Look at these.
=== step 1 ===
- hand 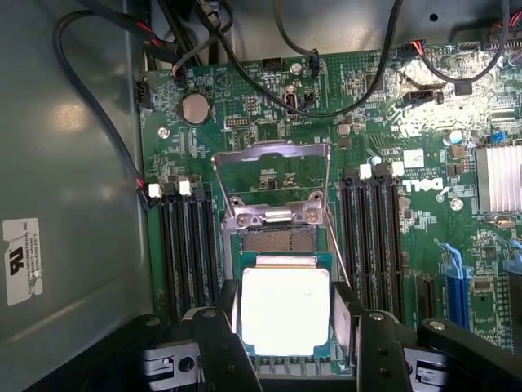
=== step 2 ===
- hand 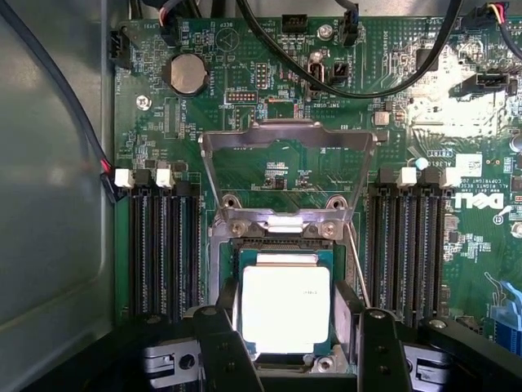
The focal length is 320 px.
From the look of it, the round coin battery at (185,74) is 16.3 cm from the camera.
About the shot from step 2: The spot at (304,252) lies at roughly 15.3 cm from the camera.
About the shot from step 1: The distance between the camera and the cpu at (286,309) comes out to 14.2 cm.
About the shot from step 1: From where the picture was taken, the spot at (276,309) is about 14.2 cm away.
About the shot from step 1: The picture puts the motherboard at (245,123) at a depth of 22.0 cm.
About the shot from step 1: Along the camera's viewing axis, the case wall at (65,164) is 14.6 cm out.
